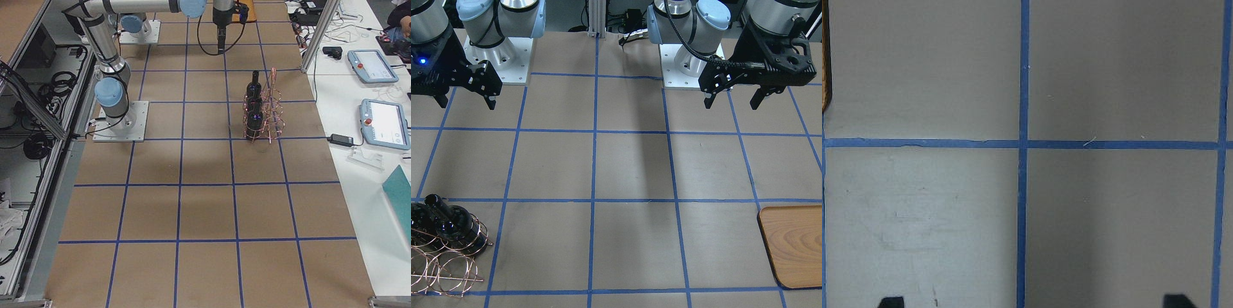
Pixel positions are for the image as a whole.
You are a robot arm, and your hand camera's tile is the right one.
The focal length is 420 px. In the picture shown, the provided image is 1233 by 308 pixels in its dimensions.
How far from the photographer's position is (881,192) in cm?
49.6

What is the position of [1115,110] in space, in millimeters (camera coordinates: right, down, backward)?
(105, -53, -514)

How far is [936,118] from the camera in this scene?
1.627 feet

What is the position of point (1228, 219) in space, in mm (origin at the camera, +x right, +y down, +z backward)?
(247, 81, -534)

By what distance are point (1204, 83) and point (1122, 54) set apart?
10.6 centimetres

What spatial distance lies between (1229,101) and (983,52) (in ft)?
0.995

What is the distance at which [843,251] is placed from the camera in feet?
1.627

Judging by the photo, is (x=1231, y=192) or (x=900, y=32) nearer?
(x=900, y=32)

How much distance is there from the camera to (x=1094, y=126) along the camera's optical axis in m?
0.513

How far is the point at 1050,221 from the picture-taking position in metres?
0.515

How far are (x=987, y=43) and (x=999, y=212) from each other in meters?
0.203

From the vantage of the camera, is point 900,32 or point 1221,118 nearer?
point 900,32

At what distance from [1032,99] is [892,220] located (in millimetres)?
223

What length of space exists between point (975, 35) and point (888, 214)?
23.9 centimetres

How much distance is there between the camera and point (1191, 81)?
519mm

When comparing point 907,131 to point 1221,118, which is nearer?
point 907,131

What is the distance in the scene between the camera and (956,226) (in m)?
0.506

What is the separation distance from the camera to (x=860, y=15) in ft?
1.576

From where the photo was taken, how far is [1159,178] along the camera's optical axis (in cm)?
52.4

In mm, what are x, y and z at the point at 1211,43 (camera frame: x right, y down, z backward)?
(220, -132, -518)

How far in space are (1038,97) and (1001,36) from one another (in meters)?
0.084
